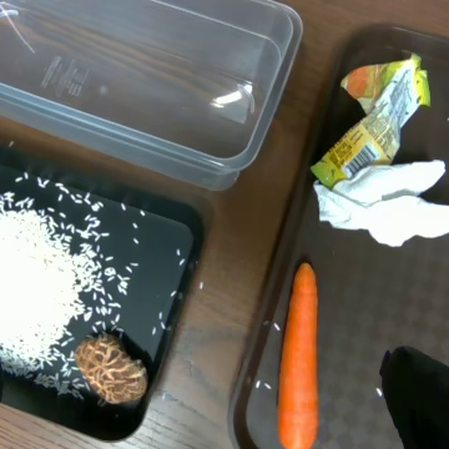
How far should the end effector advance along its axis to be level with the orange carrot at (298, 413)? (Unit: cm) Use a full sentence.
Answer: The forward distance from the fingertips along the gripper's pointing direction to the orange carrot at (298, 413) is 13.8 cm.
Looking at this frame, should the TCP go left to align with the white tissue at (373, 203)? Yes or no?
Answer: No.
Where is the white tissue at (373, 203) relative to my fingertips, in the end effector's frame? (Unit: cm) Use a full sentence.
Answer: In the end effector's own frame, reaching the white tissue at (373, 203) takes a move of 14.4 cm right, 5.6 cm down and 23.1 cm forward.
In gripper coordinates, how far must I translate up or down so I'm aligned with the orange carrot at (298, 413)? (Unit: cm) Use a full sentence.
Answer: For the arm to point straight at the orange carrot at (298, 413), its up/down shift in the gripper's frame is 18.6 cm down.
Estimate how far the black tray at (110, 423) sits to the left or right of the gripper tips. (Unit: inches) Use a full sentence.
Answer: The lateral move that lines the hand up with the black tray at (110, 423) is 2.6 in left.
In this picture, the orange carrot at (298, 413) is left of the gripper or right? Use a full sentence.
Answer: Measured against the claw, the orange carrot at (298, 413) lies right.
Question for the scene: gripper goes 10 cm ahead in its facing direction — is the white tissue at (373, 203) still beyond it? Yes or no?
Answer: Yes.
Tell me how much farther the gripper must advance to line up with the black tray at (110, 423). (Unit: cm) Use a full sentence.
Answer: Ignoring sideways offset, the black tray at (110, 423) is ahead of the fingertips along the approach axis by 14.8 cm.
